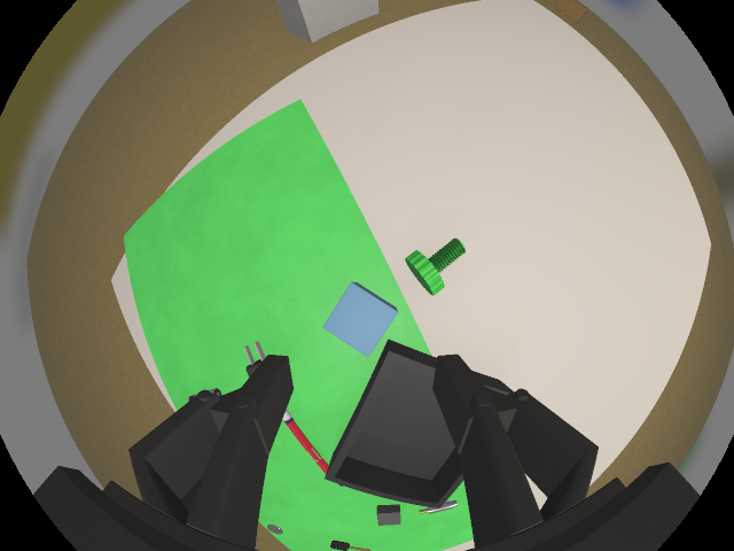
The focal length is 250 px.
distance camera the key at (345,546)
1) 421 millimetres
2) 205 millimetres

2

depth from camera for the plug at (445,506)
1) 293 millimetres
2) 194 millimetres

2

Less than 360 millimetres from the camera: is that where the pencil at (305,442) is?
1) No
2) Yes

2

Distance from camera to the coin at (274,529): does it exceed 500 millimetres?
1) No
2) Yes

1

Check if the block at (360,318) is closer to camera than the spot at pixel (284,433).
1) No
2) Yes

2

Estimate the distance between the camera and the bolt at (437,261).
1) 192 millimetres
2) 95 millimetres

1

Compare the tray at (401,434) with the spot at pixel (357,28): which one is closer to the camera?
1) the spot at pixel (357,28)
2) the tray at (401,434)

2

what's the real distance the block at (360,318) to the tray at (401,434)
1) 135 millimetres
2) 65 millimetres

1

